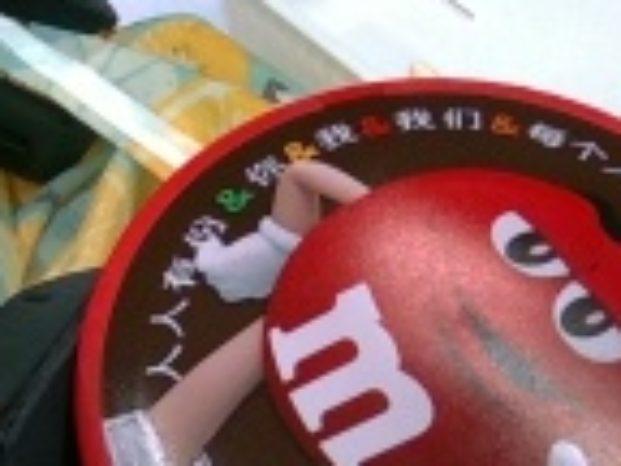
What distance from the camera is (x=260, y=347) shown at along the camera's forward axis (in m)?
0.08

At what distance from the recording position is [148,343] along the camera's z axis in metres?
0.08

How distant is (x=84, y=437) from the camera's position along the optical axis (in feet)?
0.26

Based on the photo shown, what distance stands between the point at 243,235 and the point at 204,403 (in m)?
0.02

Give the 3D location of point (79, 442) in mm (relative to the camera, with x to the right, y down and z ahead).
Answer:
(-19, 18, 79)

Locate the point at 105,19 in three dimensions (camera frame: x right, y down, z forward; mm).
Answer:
(-62, -64, 292)

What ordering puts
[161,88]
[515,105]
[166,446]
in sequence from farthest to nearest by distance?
1. [161,88]
2. [515,105]
3. [166,446]

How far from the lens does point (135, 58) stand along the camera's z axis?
0.21 meters

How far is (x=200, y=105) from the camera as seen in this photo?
0.20m

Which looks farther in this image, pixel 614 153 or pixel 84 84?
pixel 84 84

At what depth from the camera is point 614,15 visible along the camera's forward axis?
12.14 inches

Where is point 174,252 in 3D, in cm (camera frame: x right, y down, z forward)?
(-1.3, 0.2, 8.9)

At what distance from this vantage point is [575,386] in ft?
0.26

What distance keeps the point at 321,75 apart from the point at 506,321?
0.595ft

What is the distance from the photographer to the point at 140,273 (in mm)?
88

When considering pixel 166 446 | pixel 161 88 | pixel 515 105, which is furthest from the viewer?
pixel 161 88

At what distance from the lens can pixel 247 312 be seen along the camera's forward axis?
0.09 m

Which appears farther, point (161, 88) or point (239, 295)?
point (161, 88)

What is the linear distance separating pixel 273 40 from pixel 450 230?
0.19 meters

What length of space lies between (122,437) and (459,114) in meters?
0.05

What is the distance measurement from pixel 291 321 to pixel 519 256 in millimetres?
23
